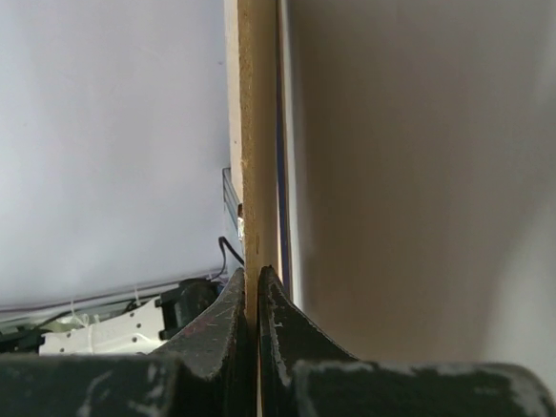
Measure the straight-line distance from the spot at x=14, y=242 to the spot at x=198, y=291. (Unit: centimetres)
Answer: Around 44.5 centimetres.
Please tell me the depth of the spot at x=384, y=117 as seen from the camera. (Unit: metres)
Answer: Around 0.224 metres.
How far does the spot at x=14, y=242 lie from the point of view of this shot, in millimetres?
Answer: Around 772 millimetres.
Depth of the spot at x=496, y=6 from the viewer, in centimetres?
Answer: Around 14.8 centimetres.
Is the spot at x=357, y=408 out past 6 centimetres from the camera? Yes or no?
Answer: No.
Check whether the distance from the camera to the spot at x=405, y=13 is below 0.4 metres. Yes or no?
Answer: Yes.
